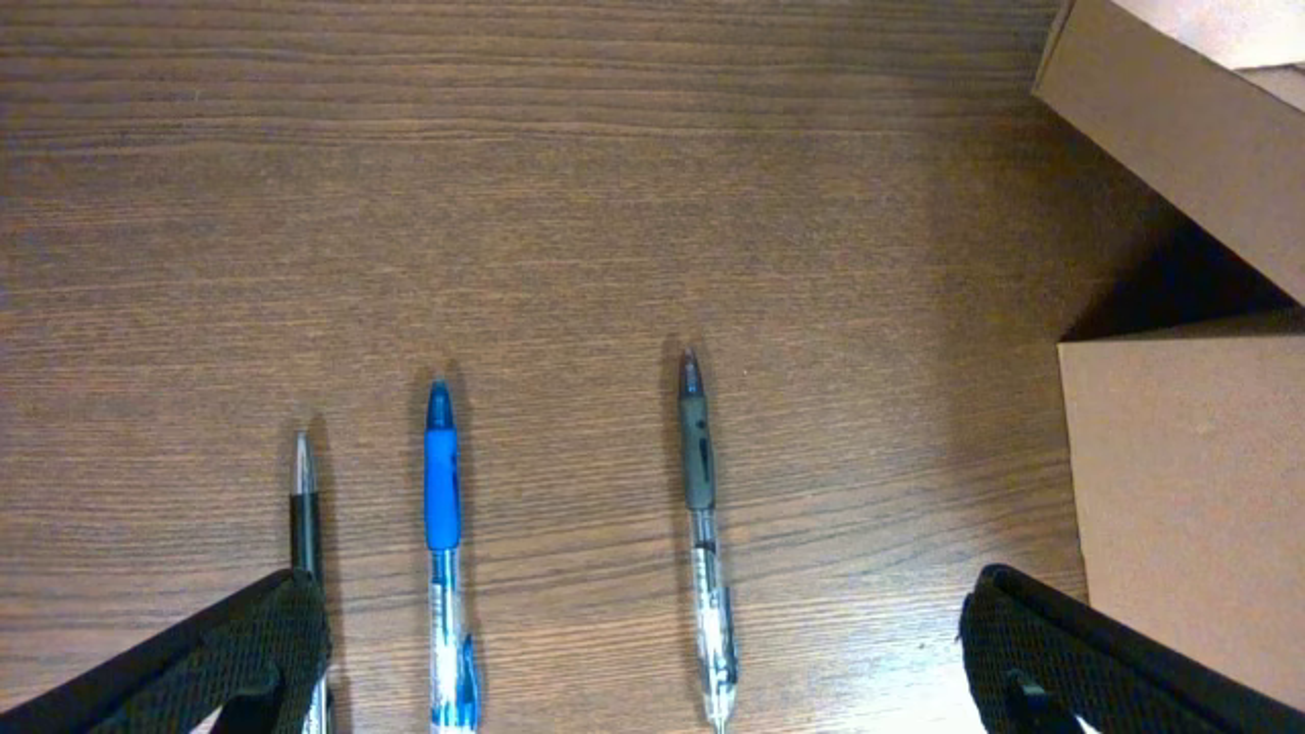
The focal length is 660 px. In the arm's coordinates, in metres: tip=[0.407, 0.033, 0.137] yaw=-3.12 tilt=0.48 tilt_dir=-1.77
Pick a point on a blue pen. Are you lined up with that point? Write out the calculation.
Blue pen: pixel (455, 686)
Going straight down, the gripper lands at: (606, 464)
Gap right in the image ≈ -0.053 m
Gap up in the image ≈ -0.077 m
Image right, in the arm's axes = (cos(yaw), sin(yaw)) = (cos(-3.12), sin(-3.12)) = (-1.000, -0.022)
Image up, in the arm's axes = (-sin(yaw), cos(yaw)) = (0.022, -1.000)
Move = gap right × image right + gap up × image up = -0.053 × (-1.000, -0.022) + (-0.077) × (0.022, -1.000) = (0.051, 0.078) m
New position = tip + move = (0.407, 0.033) + (0.051, 0.078) = (0.458, 0.111) m
Distance to move = √(0.051² + 0.078²) = 0.093 m
Lined up (within 0.02 m)? 0.093 ≥ 0.02, so no
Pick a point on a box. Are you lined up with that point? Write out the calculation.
Box: pixel (1171, 74)
Going straight down, the gripper lands at: (606, 464)
Gap right in the image ≈ 0.166 m
Gap up in the image ≈ 0.124 m
Image right, in the arm's axes = (cos(yaw), sin(yaw)) = (cos(-3.12), sin(-3.12)) = (-1.000, -0.022)
Image up, in the arm's axes = (-sin(yaw), cos(yaw)) = (0.022, -1.000)
Move = gap right × image right + gap up × image up = 0.166 × (-1.000, -0.022) + 0.124 × (0.022, -1.000) = (-0.163, -0.128) m
New position = tip + move = (0.407, 0.033) + (-0.163, -0.128) = (0.244, -0.095) m
Distance to move = √((-0.163)² + (-0.128)²) = 0.207 m
Lined up (within 0.02 m)? 0.207 ≥ 0.02, so no
